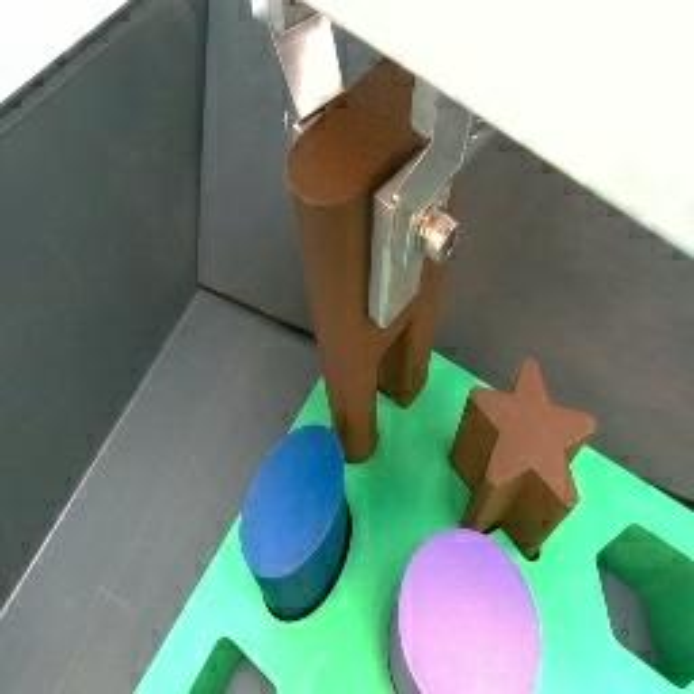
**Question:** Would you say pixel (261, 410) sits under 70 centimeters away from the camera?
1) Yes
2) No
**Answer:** 1)

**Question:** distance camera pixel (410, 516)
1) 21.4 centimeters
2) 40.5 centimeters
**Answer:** 1)

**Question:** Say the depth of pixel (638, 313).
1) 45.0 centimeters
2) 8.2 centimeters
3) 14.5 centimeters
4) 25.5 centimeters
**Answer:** 4)

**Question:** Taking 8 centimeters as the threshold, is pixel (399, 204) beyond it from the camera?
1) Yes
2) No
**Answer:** 1)

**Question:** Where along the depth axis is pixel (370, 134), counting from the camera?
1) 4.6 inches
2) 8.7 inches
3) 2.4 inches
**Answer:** 1)

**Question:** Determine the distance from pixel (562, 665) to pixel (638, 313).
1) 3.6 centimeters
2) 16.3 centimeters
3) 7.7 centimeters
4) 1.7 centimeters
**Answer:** 2)

